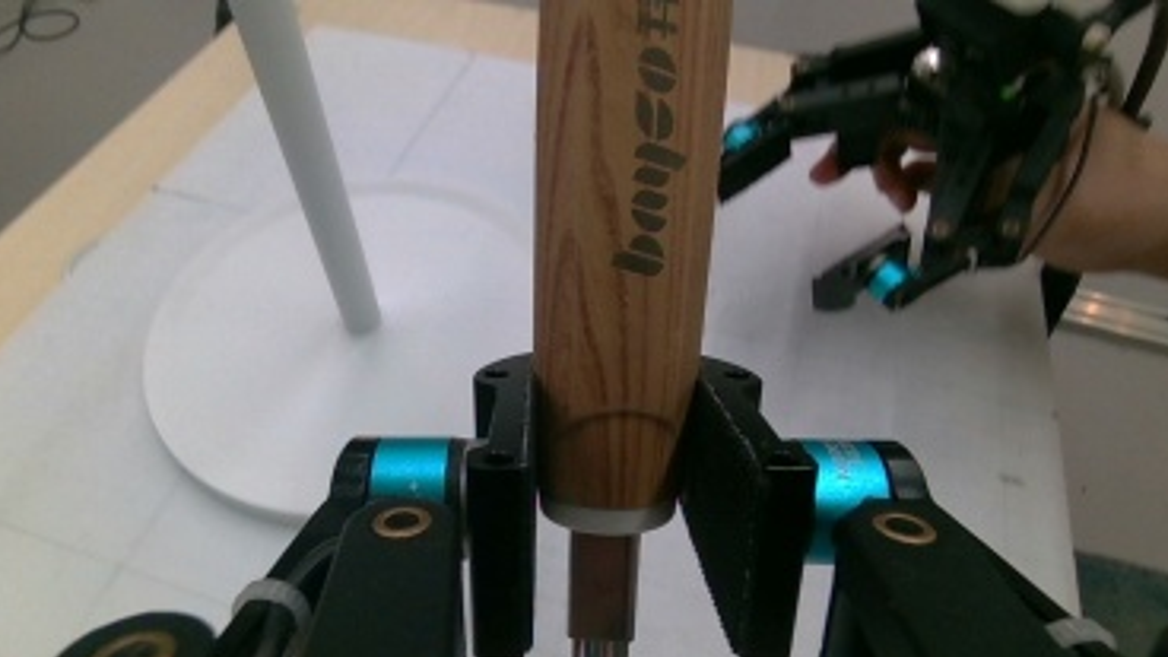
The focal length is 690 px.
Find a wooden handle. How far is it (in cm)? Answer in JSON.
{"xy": [633, 55], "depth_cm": 8.1}
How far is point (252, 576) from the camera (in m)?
0.279
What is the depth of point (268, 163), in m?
0.422
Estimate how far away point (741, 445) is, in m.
0.080
